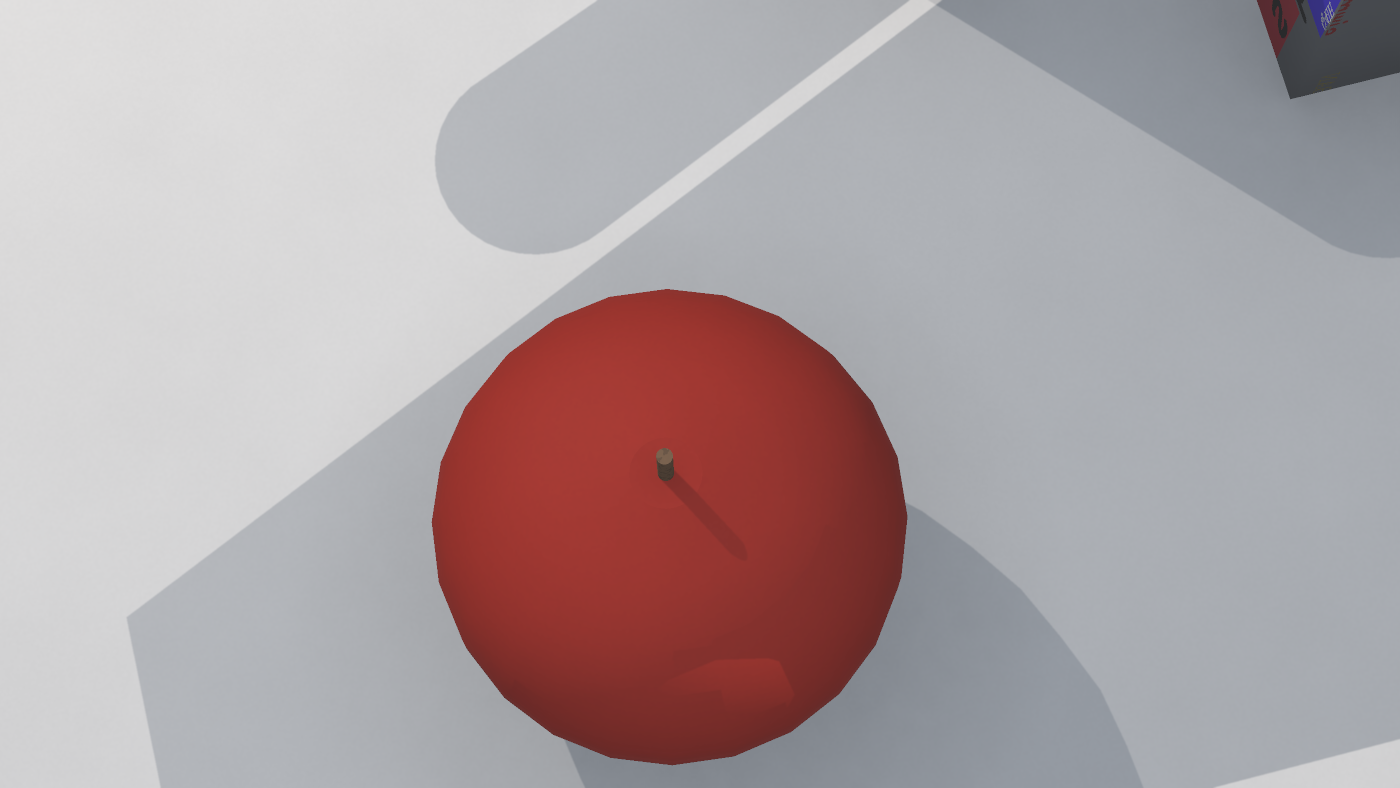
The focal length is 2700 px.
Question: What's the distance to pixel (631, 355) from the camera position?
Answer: About 41.9 centimeters.

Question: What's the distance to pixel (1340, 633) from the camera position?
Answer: About 47.4 centimeters.

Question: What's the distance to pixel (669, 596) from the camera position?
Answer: About 40.7 centimeters.

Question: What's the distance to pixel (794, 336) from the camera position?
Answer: About 43.3 centimeters.

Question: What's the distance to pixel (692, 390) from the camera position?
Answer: About 41.4 centimeters.

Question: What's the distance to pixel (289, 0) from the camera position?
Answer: About 50.8 centimeters.

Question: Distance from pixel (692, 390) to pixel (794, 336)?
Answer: About 2.6 centimeters.

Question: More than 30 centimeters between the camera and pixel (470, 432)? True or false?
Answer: True.

